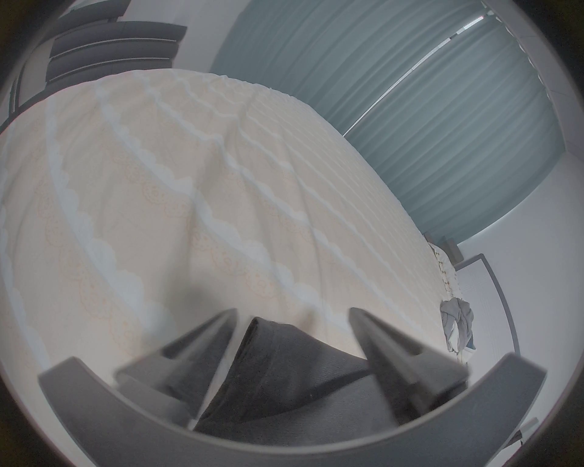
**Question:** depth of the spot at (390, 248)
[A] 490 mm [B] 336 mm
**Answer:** B

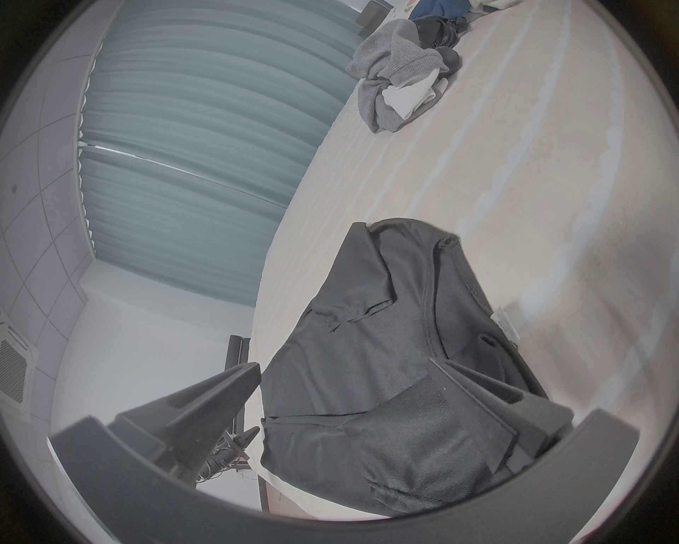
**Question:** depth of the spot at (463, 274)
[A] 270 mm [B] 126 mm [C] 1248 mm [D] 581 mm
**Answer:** B

